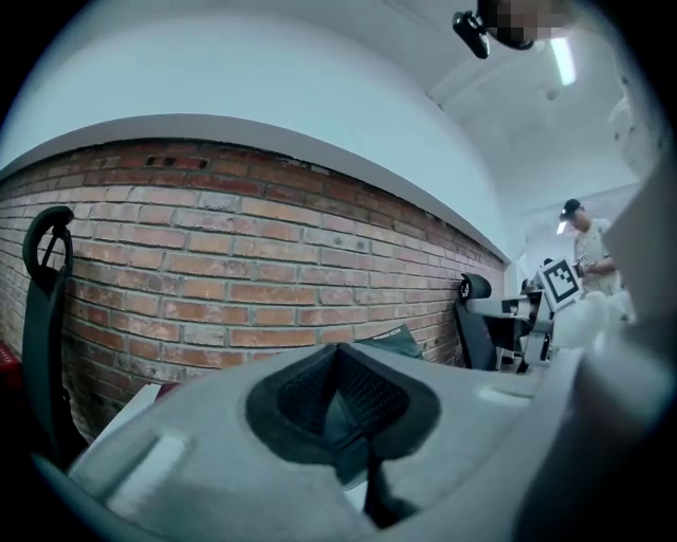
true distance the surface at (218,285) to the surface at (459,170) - 132.4 cm.
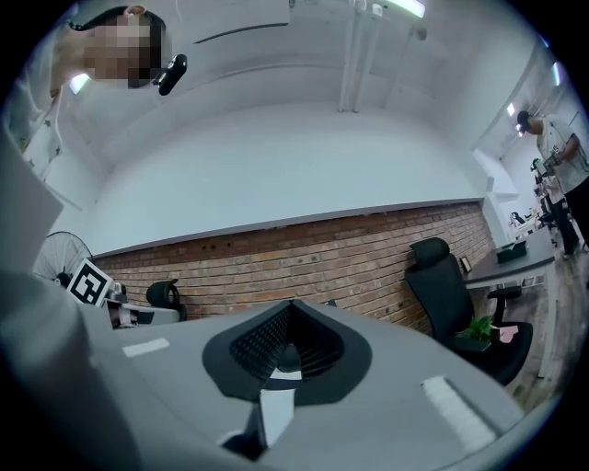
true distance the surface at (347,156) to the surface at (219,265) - 119.5 cm.
